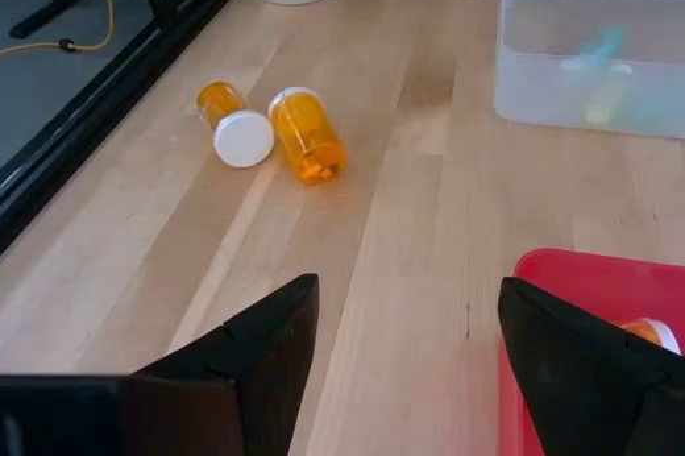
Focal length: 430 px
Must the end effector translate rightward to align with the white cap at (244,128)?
No.
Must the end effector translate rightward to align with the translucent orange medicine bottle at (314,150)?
No.
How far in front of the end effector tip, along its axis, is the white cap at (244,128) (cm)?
22.4
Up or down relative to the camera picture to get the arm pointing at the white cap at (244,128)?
up
